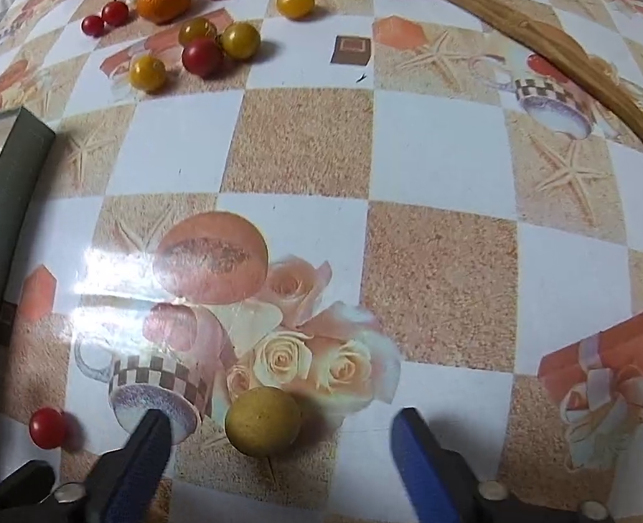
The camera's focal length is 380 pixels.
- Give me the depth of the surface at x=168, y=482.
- 132 millimetres, roughly.
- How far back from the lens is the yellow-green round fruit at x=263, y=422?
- That's 118 millimetres.
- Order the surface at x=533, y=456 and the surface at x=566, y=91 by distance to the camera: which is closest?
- The surface at x=533, y=456, it seems.
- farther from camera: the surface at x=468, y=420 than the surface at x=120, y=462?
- Yes
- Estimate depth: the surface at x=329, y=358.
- Estimated at 143 millimetres.
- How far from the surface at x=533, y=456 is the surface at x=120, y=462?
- Approximately 148 millimetres.
